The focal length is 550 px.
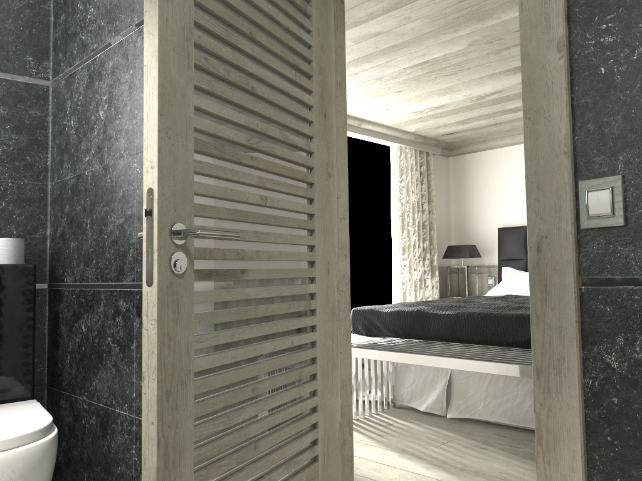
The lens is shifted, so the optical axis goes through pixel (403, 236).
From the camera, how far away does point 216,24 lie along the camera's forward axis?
1.75m

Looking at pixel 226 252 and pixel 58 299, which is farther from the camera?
pixel 58 299

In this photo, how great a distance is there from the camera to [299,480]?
210cm

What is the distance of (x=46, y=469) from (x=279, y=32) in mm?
1901

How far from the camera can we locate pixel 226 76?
1.78 m

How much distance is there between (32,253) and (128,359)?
44.2 inches

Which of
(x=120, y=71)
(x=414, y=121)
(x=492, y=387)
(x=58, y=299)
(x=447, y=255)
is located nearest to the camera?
(x=120, y=71)

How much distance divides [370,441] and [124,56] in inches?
103

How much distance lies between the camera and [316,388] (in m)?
2.25

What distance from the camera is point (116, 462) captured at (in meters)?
2.36

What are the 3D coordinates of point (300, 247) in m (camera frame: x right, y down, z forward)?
(-0.41, 0.05, 2.22)

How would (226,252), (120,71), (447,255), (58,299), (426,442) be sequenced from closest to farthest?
(226,252) → (120,71) → (58,299) → (426,442) → (447,255)

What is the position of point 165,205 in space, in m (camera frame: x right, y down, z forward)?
(-0.66, -0.08, 1.51)

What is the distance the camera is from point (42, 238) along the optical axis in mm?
2983

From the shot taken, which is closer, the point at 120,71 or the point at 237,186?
the point at 237,186

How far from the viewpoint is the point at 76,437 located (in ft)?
8.72

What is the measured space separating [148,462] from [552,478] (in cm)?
109

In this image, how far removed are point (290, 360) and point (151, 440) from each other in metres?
0.67

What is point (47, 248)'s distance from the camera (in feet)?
9.83

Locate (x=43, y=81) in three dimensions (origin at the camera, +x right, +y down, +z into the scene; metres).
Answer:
(-1.99, -0.86, 3.03)

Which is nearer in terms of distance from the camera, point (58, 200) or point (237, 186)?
point (237, 186)

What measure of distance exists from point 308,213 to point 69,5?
6.22 feet

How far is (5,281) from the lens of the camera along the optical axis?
2.67m
